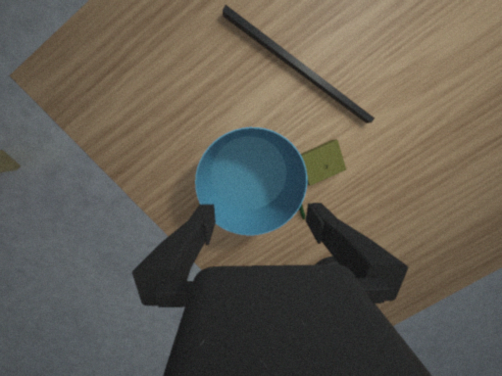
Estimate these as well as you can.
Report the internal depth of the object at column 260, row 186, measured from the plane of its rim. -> 6.6cm
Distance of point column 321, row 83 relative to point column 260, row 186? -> 17.7cm
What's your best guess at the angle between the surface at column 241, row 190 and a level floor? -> 0 deg
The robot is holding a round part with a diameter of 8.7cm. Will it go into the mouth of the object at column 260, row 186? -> yes
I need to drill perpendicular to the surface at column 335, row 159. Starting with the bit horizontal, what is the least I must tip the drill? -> 90 deg
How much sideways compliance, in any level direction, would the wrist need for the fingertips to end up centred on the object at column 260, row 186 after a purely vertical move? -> 0.8cm
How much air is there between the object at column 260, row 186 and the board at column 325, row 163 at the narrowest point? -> 1.6cm
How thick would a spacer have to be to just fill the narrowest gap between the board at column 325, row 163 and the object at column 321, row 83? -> 4.9cm
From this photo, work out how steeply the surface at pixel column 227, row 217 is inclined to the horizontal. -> 83 deg
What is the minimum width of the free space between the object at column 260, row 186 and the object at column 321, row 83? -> 9.9cm
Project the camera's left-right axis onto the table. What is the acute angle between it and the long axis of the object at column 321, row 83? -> 31 deg
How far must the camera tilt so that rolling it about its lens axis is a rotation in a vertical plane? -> 73 deg
